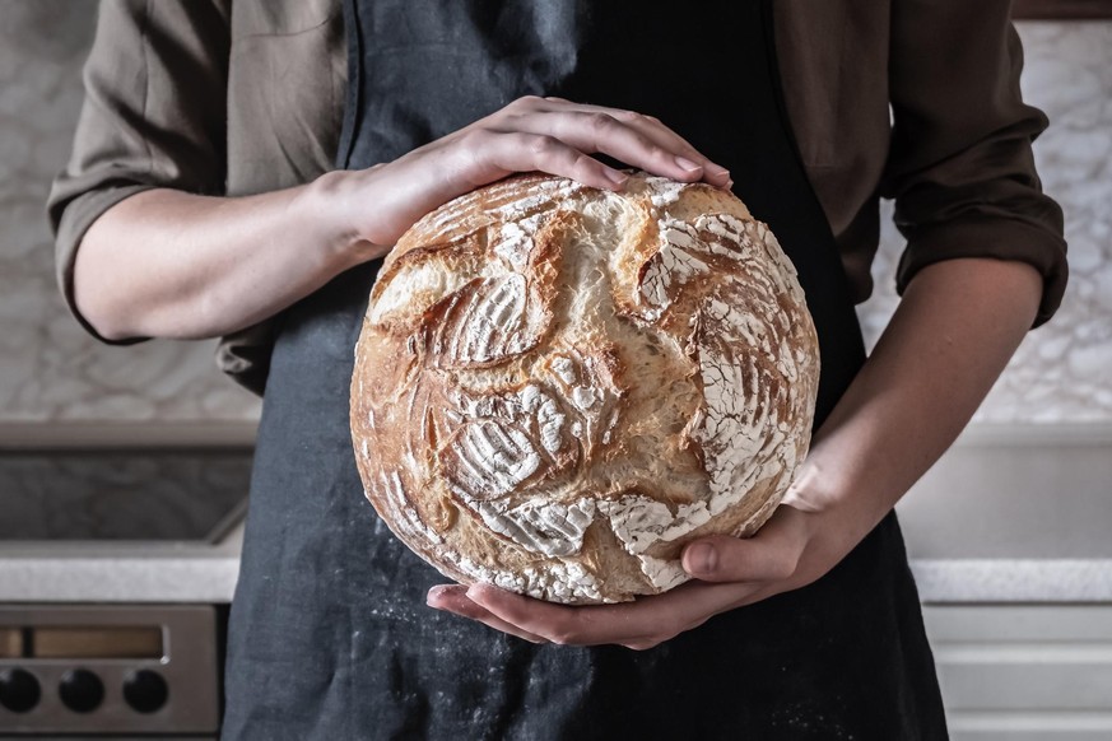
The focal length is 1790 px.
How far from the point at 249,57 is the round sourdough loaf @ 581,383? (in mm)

A string stretched from the round sourdough loaf @ 581,383 to the point at 249,57 would measure 342 millimetres.

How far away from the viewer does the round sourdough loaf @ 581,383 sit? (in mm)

The distance from the camera to the round sourdough loaf @ 581,383 comes out to 833 millimetres.

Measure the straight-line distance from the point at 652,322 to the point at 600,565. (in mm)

The straight-line distance between the point at 652,322 and the point at 600,565 is 120 millimetres.

